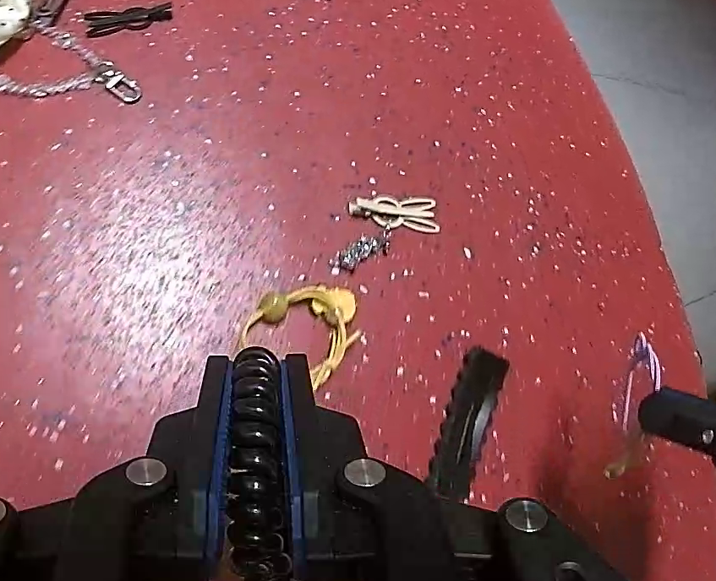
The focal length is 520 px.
Query: Quick one: depth of the point at (146, 175)?
A) 24.1 cm
B) 36.3 cm
C) 54.7 cm
D) 82.4 cm
Result: A)
Query: Which of these is closer to the viewer: the point at (398, 494) or the point at (430, 477)?
A) the point at (398, 494)
B) the point at (430, 477)
Result: A)
Query: need distance the point at (398, 494) to the point at (146, 175)
A) 21.7 cm
B) 11.9 cm
C) 72.4 cm
D) 39.6 cm
Result: A)
